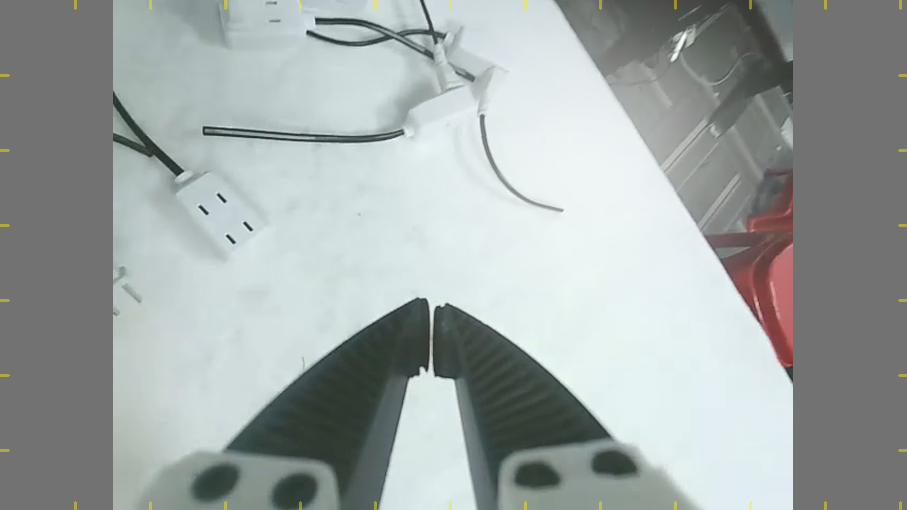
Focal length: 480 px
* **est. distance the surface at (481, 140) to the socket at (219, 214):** 0.203 m.
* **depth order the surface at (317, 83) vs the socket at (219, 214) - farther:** The surface at (317, 83).
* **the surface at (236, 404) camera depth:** 0.286 m.
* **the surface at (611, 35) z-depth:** 1.483 m.
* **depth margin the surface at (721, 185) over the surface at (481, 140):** 1.262 m.
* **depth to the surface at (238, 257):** 0.296 m.
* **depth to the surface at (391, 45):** 0.362 m.
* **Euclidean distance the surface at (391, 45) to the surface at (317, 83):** 0.068 m.
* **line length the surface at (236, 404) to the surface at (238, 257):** 0.088 m.
